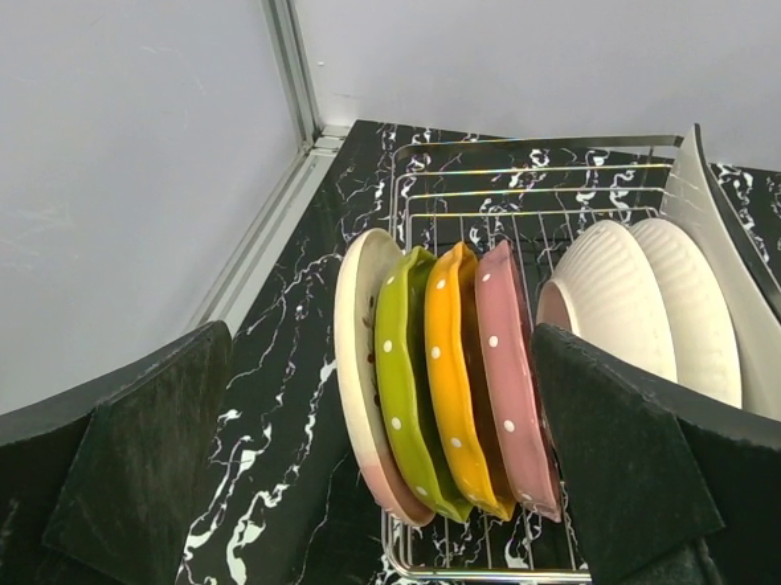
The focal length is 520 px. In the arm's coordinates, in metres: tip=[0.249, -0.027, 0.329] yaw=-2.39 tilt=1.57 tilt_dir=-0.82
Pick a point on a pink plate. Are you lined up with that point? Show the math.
Pink plate: at (501, 301)
Where the gripper would land if it went straight down: (419, 567)
Error right in the picture ≈ 0.057 m
Error up in the picture ≈ 0.105 m
Picture right, in the arm's axes = (cos(yaw), sin(yaw)) = (cos(-2.39), sin(-2.39)) = (-0.731, -0.683)
Picture up, in the arm's axes = (-sin(yaw), cos(yaw)) = (0.683, -0.731)
Move = error right × picture right + error up × picture up = 0.057 × (-0.731, -0.683) + 0.105 × (0.683, -0.731) = (0.030, -0.116) m
Goal = tip + move = (0.249, -0.027) + (0.030, -0.116) = (0.279, -0.143) m
Distance to move = √(0.030² + (-0.116)²) = 0.120 m
Lined up (within 0.02 m)? 0.120 ≥ 0.02, so no
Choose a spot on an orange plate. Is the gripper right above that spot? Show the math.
Orange plate: at (457, 369)
Where the gripper would land if it went straight down: (419, 567)
Error right in the picture ≈ 0.028 m
Error up in the picture ≈ 0.065 m
Picture right, in the arm's axes = (cos(yaw), sin(yaw)) = (cos(-2.39), sin(-2.39)) = (-0.731, -0.683)
Picture up, in the arm's axes = (-sin(yaw), cos(yaw)) = (0.683, -0.731)
Move = error right × picture right + error up × picture up = 0.028 × (-0.731, -0.683) + 0.065 × (0.683, -0.731) = (0.024, -0.067) m
Goal = tip + move = (0.249, -0.027) + (0.024, -0.067) = (0.273, -0.094) m
Distance to move = √(0.024² + (-0.067)²) = 0.071 m
Lined up (within 0.02 m)? 0.071 ≥ 0.02, so no
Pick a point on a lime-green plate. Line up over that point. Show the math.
Lime-green plate: at (400, 346)
Where the gripper would land if it went straight down: (419, 567)
Error right in the picture ≈ -0.003 m
Error up in the picture ≈ 0.078 m
Picture right, in the arm's axes = (cos(yaw), sin(yaw)) = (cos(-2.39), sin(-2.39)) = (-0.731, -0.683)
Picture up, in the arm's axes = (-sin(yaw), cos(yaw)) = (0.683, -0.731)
Move = error right × picture right + error up × picture up = -0.003 × (-0.731, -0.683) + 0.078 × (0.683, -0.731) = (0.055, -0.055) m
Goal = tip + move = (0.249, -0.027) + (0.055, -0.055) = (0.304, -0.082) m
Distance to move = √(0.055² + (-0.055)²) = 0.078 m
Lined up already (within 0.02 m)? 0.078 ≥ 0.02, so no
